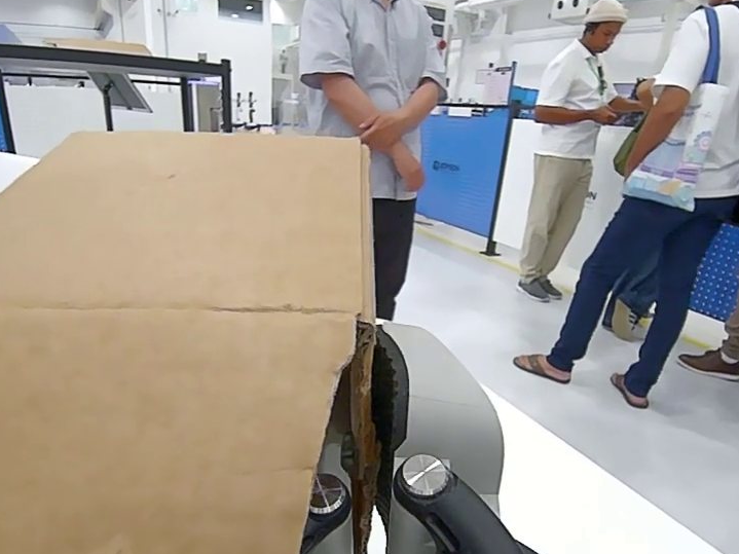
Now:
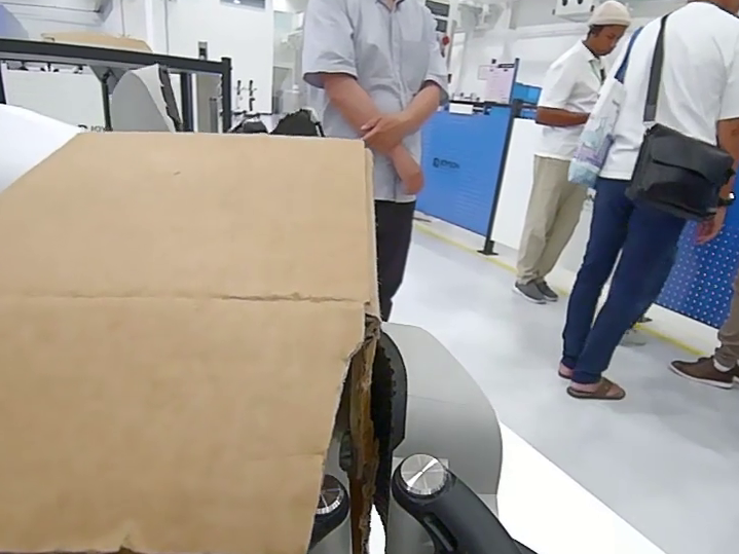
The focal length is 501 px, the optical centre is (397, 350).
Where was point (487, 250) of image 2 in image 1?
[489, 251]
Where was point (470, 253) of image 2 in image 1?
[472, 254]
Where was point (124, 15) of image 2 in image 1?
[124, 32]
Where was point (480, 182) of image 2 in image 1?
[480, 183]
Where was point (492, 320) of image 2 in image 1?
[496, 319]
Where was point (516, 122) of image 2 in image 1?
[515, 123]
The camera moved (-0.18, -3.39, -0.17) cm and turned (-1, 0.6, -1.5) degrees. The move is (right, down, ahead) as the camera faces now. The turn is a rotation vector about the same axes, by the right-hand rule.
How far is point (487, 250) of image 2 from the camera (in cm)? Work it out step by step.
Match in image 1: (489, 251)
Lens distortion: small
Corrected for the turn = (489, 251) rotated by (1, -0.6, 1.5) degrees = (487, 244)
Disparity in y = 244 - 250 = -6 px, too small to triangulate
Depth: about 390.4 cm
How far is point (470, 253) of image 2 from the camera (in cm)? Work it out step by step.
Match in image 1: (472, 254)
Lens distortion: small
Corrected for the turn = (472, 254) rotated by (1, -0.6, 1.5) degrees = (470, 247)
Disparity in y = 247 - 253 = -6 px, too small to triangulate
Depth: about 393.8 cm
